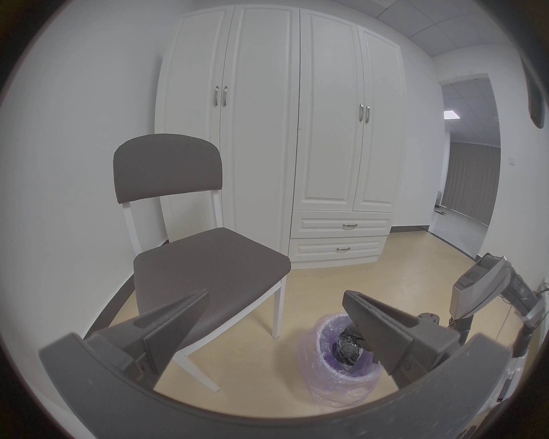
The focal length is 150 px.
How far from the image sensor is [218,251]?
1.404ft

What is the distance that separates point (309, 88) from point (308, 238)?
87.6 centimetres

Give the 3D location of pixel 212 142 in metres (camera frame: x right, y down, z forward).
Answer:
(-0.320, -0.400, 0.677)

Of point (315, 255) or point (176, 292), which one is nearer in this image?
point (176, 292)

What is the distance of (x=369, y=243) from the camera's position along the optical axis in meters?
0.994

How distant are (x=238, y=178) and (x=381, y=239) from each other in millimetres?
1115

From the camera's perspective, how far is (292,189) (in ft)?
2.643

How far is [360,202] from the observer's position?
2.856ft

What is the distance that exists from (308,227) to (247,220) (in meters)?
0.372

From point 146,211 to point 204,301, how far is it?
1.152 metres

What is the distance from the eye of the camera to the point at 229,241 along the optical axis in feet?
1.604

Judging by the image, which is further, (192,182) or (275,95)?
(275,95)

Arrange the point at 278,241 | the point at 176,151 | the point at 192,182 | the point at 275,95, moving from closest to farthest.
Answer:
the point at 176,151
the point at 192,182
the point at 275,95
the point at 278,241

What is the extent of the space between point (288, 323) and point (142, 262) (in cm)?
66.2

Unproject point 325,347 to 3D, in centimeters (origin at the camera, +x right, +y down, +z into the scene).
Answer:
(16.2, 39.9, 36.2)

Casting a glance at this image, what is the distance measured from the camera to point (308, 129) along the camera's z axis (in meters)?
0.694

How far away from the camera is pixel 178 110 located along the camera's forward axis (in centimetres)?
58.8

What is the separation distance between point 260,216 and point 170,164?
0.536 meters

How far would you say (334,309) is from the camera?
2.283ft

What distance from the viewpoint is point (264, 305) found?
0.732 meters

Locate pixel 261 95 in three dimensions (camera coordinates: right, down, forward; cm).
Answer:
(-6.4, -62.9, 61.1)

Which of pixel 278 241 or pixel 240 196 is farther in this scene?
pixel 278 241

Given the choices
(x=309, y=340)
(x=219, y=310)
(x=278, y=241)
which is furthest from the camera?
(x=278, y=241)
